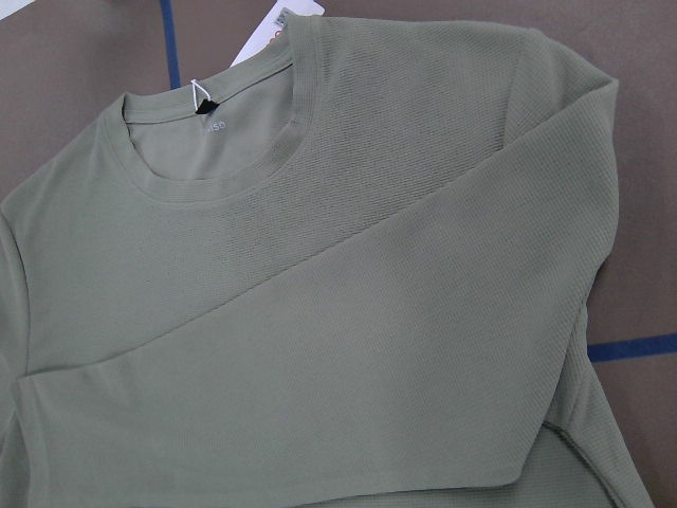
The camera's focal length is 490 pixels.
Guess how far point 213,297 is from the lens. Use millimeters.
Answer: About 371 mm
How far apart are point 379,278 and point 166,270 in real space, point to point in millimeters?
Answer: About 177 mm
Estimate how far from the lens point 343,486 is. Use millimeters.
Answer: About 316 mm
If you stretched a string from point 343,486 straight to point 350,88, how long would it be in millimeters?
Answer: About 268 mm
